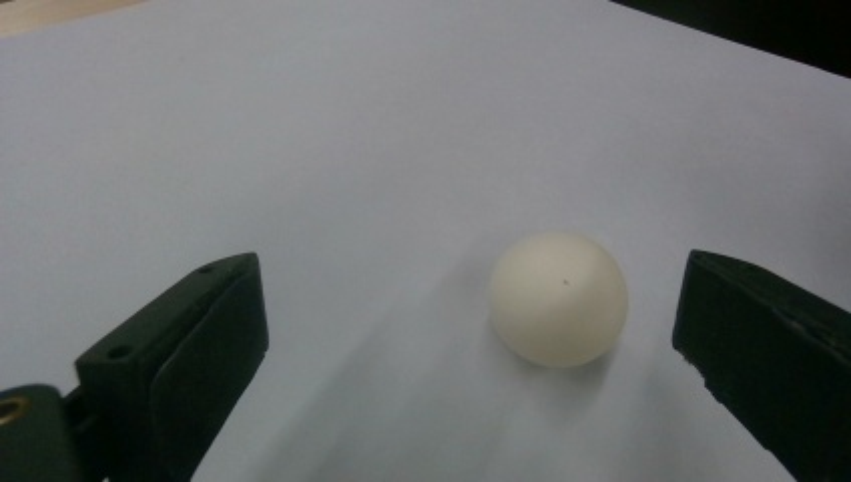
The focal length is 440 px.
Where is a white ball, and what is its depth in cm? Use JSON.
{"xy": [556, 278], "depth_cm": 11.5}
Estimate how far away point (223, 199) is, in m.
0.172
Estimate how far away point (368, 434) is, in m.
0.121
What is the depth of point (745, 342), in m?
0.067
